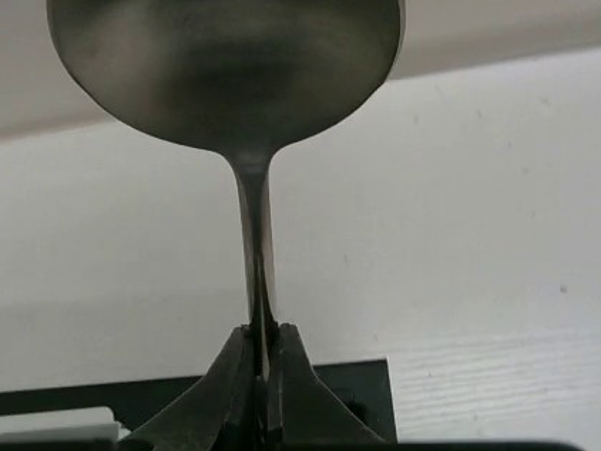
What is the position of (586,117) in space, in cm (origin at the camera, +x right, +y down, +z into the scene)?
(19.3, -7.3, 38.7)

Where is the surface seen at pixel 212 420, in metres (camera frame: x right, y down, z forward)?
(-0.013, 0.029, 0.083)

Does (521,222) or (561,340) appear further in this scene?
(521,222)

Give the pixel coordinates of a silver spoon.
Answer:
[227, 27]

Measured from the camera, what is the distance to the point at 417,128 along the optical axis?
1.306 feet

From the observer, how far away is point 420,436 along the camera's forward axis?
1.032 ft

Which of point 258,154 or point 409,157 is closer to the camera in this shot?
point 258,154

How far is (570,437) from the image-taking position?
30.6 centimetres

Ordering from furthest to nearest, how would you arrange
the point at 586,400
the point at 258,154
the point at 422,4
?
the point at 422,4 → the point at 586,400 → the point at 258,154

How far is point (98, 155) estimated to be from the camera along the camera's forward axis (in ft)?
1.376

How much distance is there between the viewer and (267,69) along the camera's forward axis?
4.47 inches

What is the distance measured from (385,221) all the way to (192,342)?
0.147 meters

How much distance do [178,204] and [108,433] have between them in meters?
0.210

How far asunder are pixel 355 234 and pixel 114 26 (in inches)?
10.84

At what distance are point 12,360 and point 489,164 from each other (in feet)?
1.122

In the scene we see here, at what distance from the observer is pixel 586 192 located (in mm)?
365

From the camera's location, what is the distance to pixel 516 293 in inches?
13.50

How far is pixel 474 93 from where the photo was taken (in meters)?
0.405
